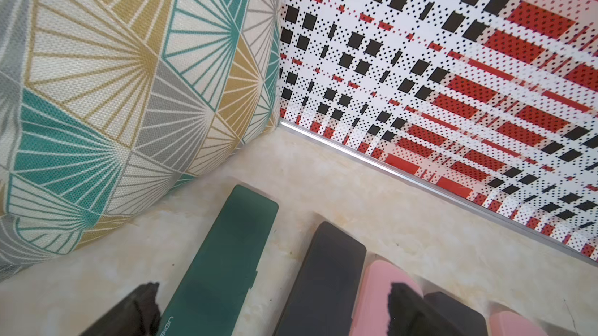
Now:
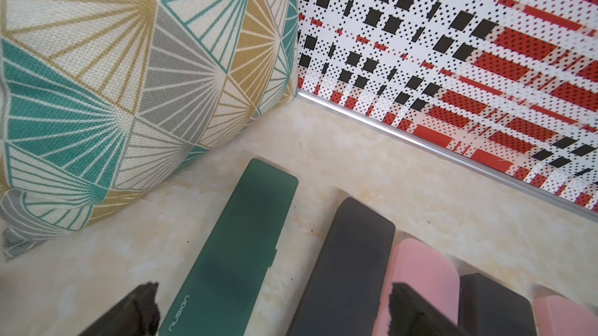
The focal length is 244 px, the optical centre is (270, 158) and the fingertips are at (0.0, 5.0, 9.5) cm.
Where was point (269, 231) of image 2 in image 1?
[251, 253]
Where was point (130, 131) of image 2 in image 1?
[126, 163]
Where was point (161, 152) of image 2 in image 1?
[152, 181]
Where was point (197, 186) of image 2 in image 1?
[183, 210]
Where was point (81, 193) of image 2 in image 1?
[75, 219]
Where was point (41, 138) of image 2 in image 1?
[45, 169]
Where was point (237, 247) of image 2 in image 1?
[220, 269]
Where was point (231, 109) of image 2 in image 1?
[217, 142]
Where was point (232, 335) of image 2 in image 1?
out of view
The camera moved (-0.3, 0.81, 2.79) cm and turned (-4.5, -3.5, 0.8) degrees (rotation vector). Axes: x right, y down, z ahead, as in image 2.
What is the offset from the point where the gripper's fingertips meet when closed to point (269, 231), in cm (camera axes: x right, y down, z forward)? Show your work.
In image 1: (251, 253)
Lens distortion: small
Without the rotation = (251, 253) rotated by (4.5, 3.5, -0.8) degrees = (267, 231)
Shift in x = 267 - 269 = -2 px, too small to triangulate
Depth by eye ≈ 26.8 cm
Right of the camera ≈ -0.1 cm
Down from the camera ≈ 7.5 cm
From the fingertips = (right, down, depth) - fingertips = (-0.1, 7.5, 26.8) - (0.0, 5.0, 9.5) = (-0.1, 2.5, 17.3) cm
Would the fingertips close on that exact spot? no
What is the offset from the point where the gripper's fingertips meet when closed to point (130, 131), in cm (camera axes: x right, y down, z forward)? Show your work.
In image 1: (126, 163)
Lens distortion: small
Without the rotation = (126, 163) rotated by (4.5, 3.5, -0.8) degrees = (145, 146)
Shift in x = 145 - 130 = 15 px
Pixels from centre = 145 - 270 = -125 px
Depth = (focal length × move right - pixels from centre × move ahead) / shift = (244 × (-0.3) - (-125) × 2.79) / 15 = (-73.2 - (-348.75)) / 15 = 275.55 / 15 = 18.4 cm
Right of the camera = (x - centre x) × depth / focal length = (130 - 270) × 18.4 / 244 = -10.6 cm
Down from the camera = (y - centre y) × depth / focal length = (131 - 158) × 18.4 / 244 = -2.0 cm
From the fingertips = (right, down, depth) - fingertips = (-10.6, -2.0, 18.4) - (0.0, 5.0, 9.5) = (-10.6, -7.0, 8.9) cm
Would the fingertips close on that exact spot? no
